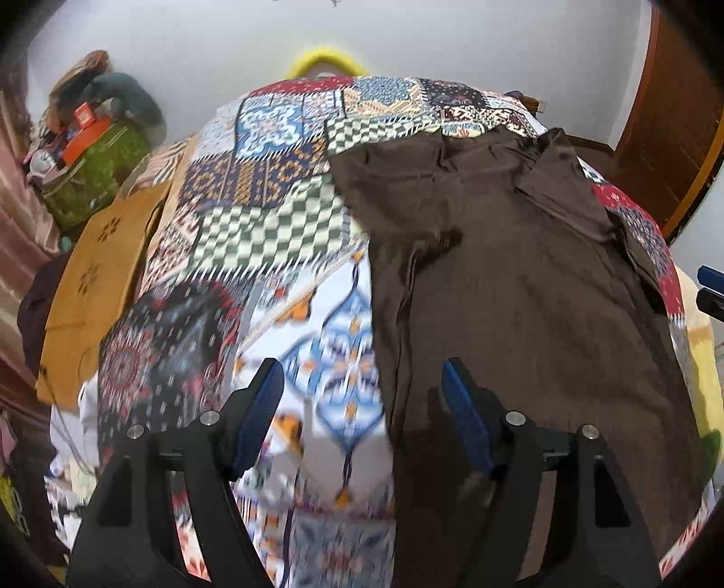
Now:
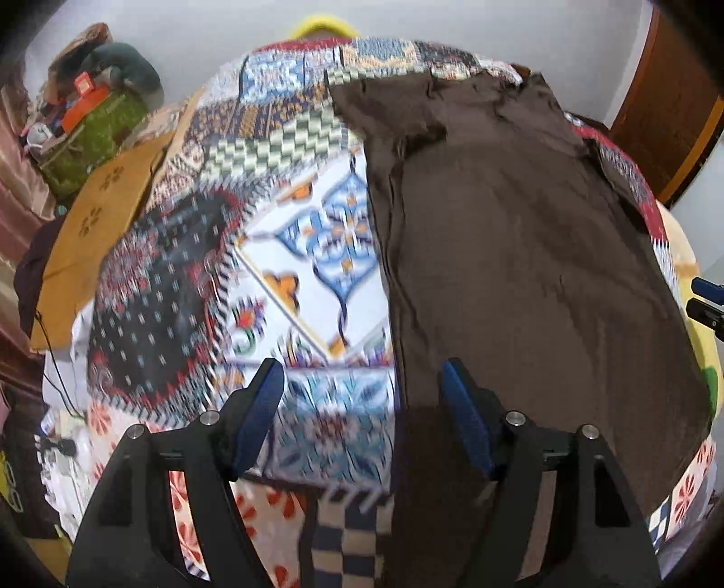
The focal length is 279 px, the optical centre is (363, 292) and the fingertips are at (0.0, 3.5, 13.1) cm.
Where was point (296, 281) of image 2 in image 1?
[299, 423]
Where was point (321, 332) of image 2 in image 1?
[327, 484]
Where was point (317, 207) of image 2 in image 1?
[318, 334]
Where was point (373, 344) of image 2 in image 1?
[377, 500]
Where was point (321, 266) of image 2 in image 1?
[325, 408]
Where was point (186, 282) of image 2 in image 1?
[187, 395]
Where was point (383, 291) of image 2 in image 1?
[387, 446]
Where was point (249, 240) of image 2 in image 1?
[247, 367]
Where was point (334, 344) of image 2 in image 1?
[339, 495]
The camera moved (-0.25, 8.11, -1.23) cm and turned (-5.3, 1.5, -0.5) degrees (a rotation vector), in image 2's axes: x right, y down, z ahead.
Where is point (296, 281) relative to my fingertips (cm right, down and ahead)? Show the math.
In image 1: (299, 423)
Lens distortion: too large to triangulate
Depth ≈ 19.2 cm
Right of the camera = (x - centre x) × depth / focal length = (296 - 363) × 19.2 / 279 = -4.6 cm
Down from the camera = (y - centre y) × depth / focal length = (281 - 292) × 19.2 / 279 = -0.8 cm
Offset = (right, down, depth) - fingertips = (-4.6, -0.8, 19.2) - (0.0, 3.5, 13.1) = (-4.6, -4.3, 6.1) cm
Would closing now pinch that exact spot? no
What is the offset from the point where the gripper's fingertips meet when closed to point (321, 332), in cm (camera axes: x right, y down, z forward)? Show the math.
In image 1: (327, 484)
Lens distortion: too large to triangulate
Depth ≈ 16.6 cm
Right of the camera = (x - centre x) × depth / focal length = (321 - 363) × 16.6 / 279 = -2.5 cm
Down from the camera = (y - centre y) × depth / focal length = (332 - 292) × 16.6 / 279 = 2.4 cm
Offset = (right, down, depth) - fingertips = (-2.5, 2.4, 16.6) - (0.0, 3.5, 13.1) = (-2.5, -1.1, 3.5) cm
Would closing now pinch that exact spot? no
